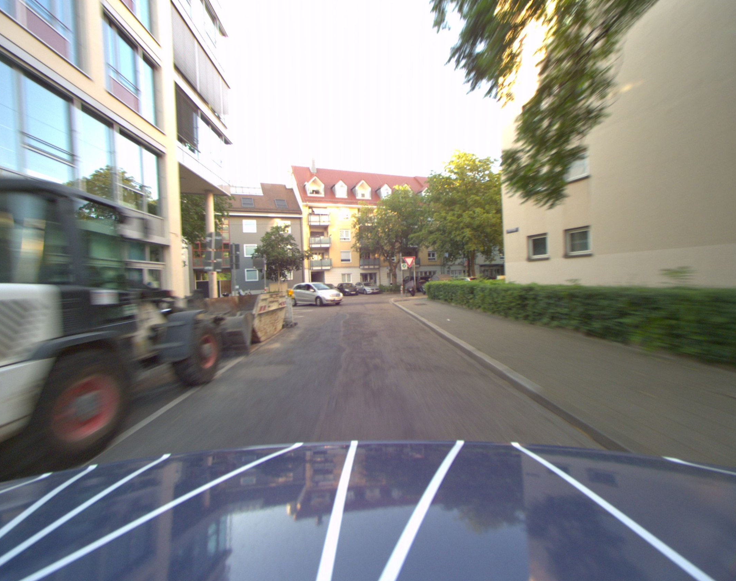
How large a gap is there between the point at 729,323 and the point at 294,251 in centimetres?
3250

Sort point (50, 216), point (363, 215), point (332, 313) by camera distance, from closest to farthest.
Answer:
point (50, 216)
point (332, 313)
point (363, 215)

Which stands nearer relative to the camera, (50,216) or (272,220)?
(50,216)

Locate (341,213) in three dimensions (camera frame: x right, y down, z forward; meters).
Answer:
(-3.68, -10.23, 41.34)

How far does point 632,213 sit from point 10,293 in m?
13.9

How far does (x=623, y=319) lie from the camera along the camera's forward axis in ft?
19.6

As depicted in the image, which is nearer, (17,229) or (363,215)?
(17,229)

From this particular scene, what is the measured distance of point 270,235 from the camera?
32435 millimetres

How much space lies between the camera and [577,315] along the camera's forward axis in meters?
7.01

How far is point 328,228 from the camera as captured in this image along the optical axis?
4084cm

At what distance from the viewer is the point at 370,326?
453 inches

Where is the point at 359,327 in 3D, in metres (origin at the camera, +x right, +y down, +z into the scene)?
(-0.35, 1.35, 11.42)

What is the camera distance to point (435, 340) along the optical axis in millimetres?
9142

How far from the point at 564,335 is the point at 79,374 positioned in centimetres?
871

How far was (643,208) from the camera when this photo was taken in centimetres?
991

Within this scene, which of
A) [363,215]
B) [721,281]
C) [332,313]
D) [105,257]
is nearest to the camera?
[105,257]

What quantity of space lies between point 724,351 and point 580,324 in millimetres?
2699

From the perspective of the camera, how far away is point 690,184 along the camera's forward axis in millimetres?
8904

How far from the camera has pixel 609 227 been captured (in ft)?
35.3

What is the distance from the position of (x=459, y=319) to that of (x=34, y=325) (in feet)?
37.6

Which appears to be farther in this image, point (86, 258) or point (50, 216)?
point (86, 258)

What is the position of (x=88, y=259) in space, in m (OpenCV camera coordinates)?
(-2.93, -0.33, 3.15)

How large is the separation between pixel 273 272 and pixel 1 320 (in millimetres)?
30928
